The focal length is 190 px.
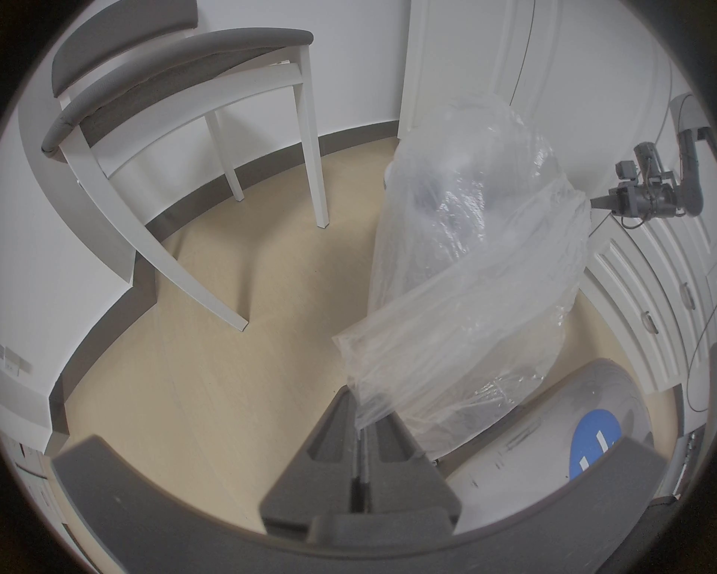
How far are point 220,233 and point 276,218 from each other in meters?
0.188

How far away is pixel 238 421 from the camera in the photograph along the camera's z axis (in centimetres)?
28.0

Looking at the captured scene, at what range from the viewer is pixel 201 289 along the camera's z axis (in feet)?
0.800

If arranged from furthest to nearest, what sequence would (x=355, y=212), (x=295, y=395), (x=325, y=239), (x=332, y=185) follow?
(x=332, y=185) → (x=355, y=212) → (x=325, y=239) → (x=295, y=395)

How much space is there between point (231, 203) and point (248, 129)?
27.4 centimetres

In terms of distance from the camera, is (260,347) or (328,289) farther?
(328,289)

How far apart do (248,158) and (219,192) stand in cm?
16.4

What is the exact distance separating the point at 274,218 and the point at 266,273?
20.4 cm

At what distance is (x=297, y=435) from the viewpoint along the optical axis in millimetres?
277

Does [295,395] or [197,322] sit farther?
[197,322]

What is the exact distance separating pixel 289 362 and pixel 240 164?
27.37 inches

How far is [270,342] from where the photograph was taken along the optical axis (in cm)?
36.0

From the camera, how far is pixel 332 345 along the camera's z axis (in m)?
0.361

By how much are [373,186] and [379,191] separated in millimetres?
39

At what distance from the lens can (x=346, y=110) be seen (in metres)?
0.658

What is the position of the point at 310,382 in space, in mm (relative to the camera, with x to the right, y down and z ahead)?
(-86, 172, 326)

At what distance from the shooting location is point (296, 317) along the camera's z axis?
15.31 inches

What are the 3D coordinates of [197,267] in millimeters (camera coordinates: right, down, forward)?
(-458, -57, 452)

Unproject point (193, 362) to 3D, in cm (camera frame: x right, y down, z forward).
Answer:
(-36.3, 16.5, 32.7)

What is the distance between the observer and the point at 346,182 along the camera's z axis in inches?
25.44

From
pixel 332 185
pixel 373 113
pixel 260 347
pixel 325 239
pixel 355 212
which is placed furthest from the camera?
pixel 373 113

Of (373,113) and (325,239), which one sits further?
(373,113)

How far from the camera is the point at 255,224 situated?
531mm
